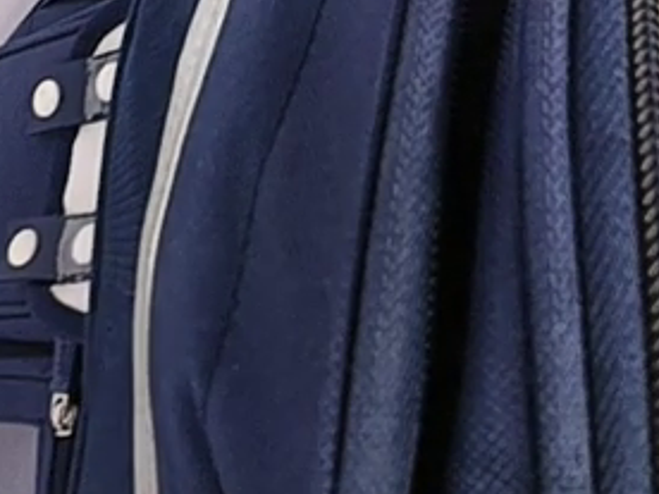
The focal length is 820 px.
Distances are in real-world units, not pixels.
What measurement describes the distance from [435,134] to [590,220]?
2.0cm

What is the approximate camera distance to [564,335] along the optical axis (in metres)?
0.081

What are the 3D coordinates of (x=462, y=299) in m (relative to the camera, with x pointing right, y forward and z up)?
(0.015, 0.091, -0.006)

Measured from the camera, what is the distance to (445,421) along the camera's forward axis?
0.088 meters

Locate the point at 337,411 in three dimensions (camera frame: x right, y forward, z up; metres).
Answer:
(0.001, 0.087, -0.018)

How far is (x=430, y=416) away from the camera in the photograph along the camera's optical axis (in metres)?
0.089

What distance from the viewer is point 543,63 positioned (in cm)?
8.8

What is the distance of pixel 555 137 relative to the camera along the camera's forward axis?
8.5 centimetres

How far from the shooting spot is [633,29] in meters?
0.088

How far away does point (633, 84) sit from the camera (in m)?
0.087

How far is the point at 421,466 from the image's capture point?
0.289 ft

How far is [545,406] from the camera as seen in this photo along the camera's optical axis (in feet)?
0.261

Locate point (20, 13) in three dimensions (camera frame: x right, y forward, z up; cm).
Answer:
(-20.2, 49.4, 15.2)
